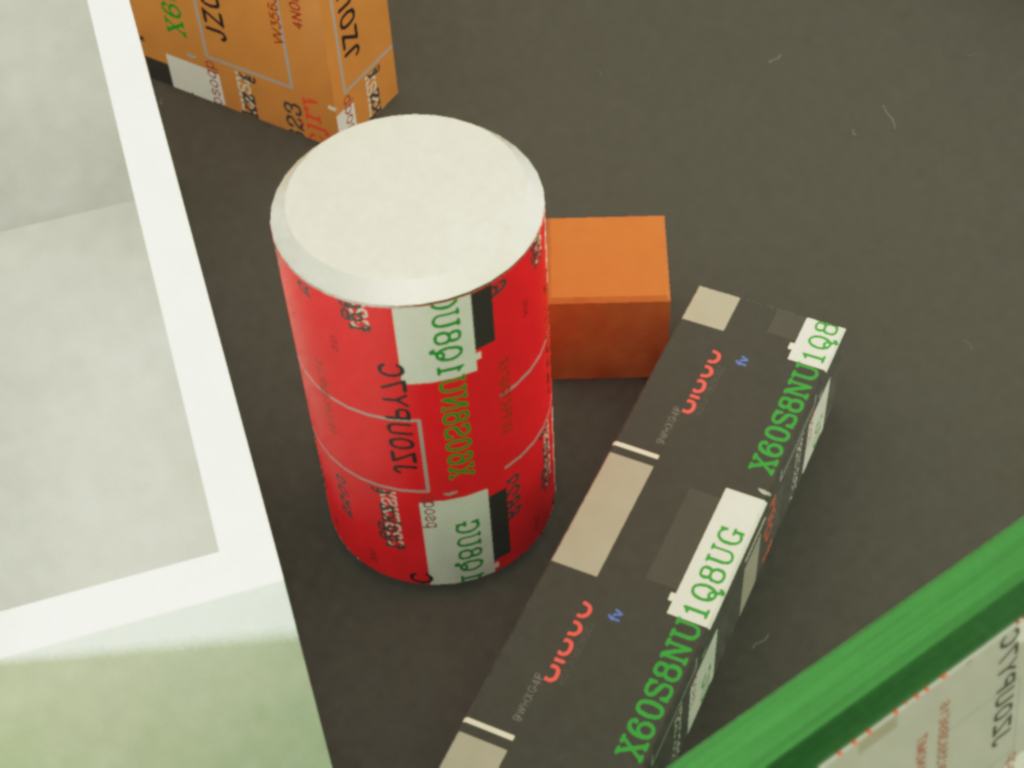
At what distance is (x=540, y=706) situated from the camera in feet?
1.324

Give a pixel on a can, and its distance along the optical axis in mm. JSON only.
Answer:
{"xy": [423, 342], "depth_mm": 388}

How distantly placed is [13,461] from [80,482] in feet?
0.077

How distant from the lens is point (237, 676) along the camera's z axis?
28.2 cm

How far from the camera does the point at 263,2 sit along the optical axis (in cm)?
55.9

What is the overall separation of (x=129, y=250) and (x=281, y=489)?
116 mm

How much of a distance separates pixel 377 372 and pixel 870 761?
201 mm

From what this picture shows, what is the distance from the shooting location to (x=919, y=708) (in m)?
0.222

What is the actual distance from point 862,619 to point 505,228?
156mm

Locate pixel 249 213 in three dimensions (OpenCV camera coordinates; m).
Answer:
(-0.091, -0.059, 0.574)

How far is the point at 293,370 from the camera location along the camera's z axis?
52.5 centimetres

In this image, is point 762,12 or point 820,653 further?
point 762,12

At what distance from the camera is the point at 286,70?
577 millimetres

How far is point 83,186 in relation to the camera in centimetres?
56.4

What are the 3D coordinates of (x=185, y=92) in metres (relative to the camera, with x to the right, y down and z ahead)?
(-0.122, -0.108, 0.618)

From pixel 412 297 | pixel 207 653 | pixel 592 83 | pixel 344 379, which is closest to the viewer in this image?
pixel 207 653

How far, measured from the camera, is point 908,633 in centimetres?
21.7

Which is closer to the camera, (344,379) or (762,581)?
(344,379)
